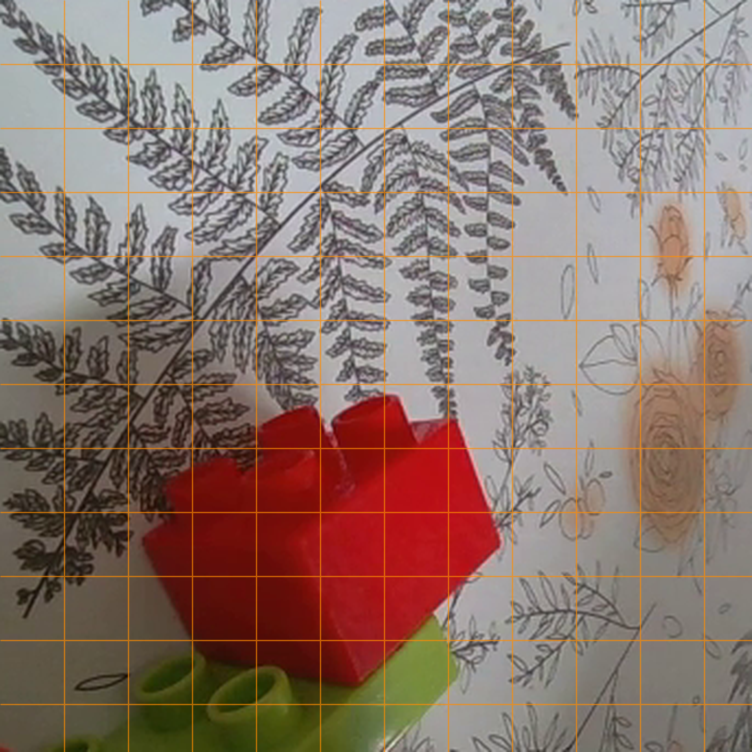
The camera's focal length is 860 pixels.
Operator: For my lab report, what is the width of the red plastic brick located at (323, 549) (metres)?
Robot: 0.044
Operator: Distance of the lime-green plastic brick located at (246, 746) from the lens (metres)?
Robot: 0.089
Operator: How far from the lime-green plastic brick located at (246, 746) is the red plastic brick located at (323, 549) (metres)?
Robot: 0.022
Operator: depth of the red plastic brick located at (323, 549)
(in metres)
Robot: 0.091
